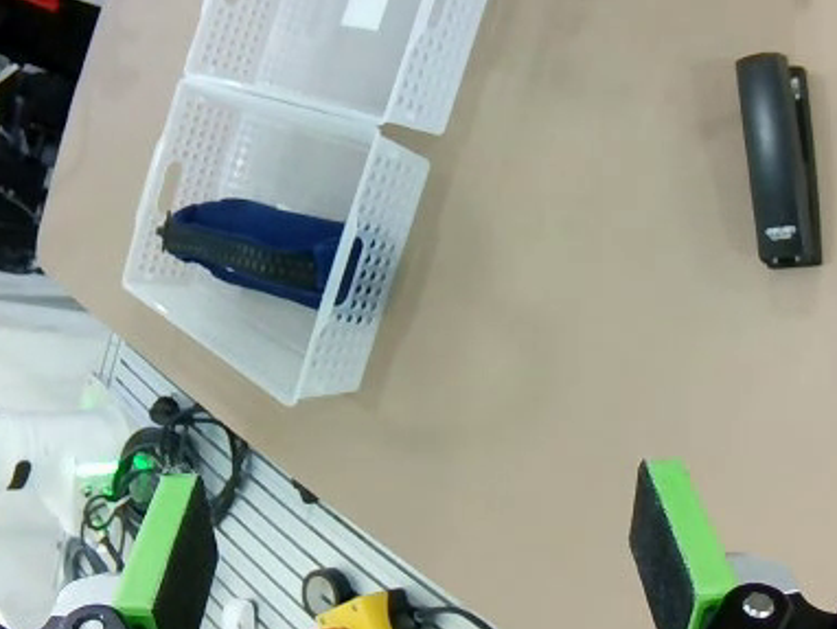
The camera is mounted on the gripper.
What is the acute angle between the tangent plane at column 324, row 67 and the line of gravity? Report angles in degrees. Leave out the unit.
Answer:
90
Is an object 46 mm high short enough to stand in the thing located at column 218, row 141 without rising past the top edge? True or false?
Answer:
true
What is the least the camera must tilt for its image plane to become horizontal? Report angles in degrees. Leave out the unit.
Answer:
40
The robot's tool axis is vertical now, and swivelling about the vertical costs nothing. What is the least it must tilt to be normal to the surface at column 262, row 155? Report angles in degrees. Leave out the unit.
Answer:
2
